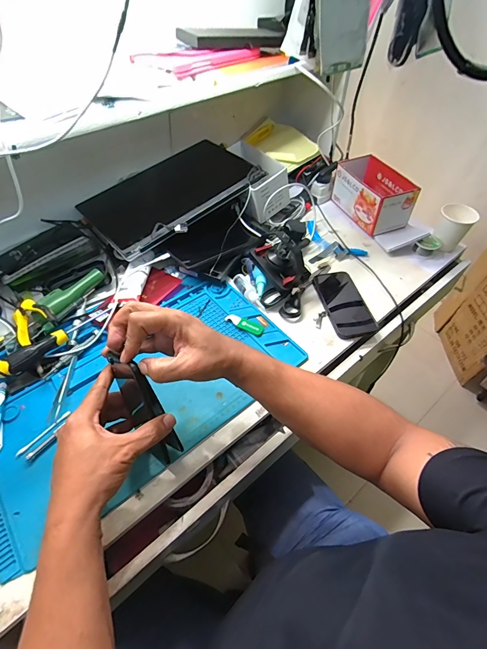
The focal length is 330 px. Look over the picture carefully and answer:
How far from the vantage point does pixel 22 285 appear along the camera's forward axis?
0.63m

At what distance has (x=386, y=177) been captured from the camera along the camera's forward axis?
754mm

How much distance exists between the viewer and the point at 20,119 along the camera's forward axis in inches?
17.87

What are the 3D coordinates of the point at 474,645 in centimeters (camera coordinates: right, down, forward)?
(13.0, 18.0, 18.3)

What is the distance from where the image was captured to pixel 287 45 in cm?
45.6

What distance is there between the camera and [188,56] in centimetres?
56.6

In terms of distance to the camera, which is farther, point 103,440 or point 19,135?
point 19,135

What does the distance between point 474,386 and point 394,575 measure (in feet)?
4.21

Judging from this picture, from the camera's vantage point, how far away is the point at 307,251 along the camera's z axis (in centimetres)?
70.5

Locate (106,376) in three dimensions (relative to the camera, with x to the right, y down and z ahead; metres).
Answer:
(-0.165, 0.062, 0.393)

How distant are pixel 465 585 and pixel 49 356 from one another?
0.56m

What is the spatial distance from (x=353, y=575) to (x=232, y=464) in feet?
0.75

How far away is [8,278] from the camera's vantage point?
59.3cm

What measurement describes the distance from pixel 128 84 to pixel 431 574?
0.76m

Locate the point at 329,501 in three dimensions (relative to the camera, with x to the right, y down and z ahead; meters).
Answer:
(0.156, 0.320, 0.591)

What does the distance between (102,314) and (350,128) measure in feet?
2.30

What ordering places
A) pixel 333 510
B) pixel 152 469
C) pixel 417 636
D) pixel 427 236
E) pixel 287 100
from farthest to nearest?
pixel 287 100
pixel 427 236
pixel 333 510
pixel 152 469
pixel 417 636

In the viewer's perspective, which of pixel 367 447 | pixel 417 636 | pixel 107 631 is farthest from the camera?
pixel 367 447

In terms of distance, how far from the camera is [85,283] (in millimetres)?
596

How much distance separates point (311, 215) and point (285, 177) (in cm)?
10.8

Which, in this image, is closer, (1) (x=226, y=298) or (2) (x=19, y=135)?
(2) (x=19, y=135)

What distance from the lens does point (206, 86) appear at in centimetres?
55.9
